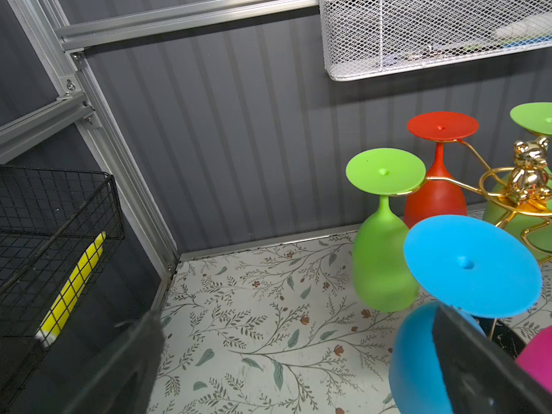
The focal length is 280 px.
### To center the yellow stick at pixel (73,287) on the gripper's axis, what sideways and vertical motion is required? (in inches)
8.1 inches left; 4.7 inches down

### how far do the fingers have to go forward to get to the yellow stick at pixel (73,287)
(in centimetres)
around 12.4 centimetres

